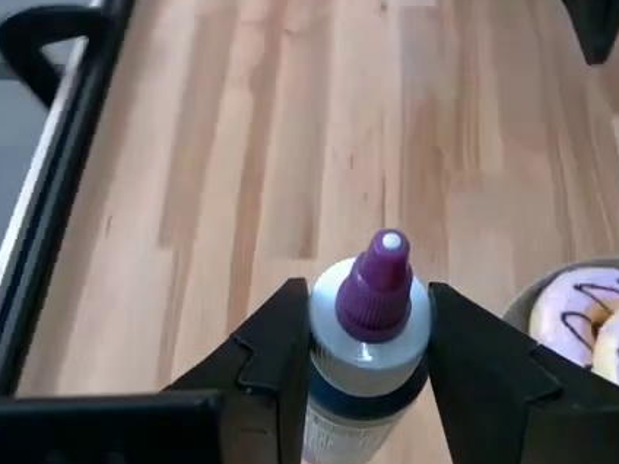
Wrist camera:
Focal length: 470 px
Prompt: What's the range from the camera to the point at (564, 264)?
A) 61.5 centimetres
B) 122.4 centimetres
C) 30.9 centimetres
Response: C

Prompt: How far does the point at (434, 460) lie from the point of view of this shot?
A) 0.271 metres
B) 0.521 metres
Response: A

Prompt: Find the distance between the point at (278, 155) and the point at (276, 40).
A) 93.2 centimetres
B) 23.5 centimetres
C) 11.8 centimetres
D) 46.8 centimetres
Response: C

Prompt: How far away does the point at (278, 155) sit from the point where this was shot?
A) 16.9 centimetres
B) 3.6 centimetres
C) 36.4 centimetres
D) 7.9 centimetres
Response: C

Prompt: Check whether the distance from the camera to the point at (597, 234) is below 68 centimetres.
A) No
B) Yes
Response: B

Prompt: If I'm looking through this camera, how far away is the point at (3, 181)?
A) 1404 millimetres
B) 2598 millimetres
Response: A

